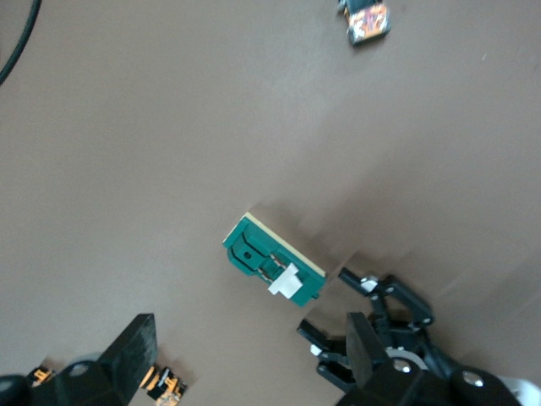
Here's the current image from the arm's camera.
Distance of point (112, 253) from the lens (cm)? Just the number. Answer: 42.3
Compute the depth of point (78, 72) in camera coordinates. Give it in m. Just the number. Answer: 0.374
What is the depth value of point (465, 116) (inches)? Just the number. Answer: 12.8
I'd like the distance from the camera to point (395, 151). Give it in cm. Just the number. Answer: 34.4
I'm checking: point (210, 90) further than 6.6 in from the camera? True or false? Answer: true
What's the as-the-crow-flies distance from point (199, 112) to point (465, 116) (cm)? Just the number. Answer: 27.9
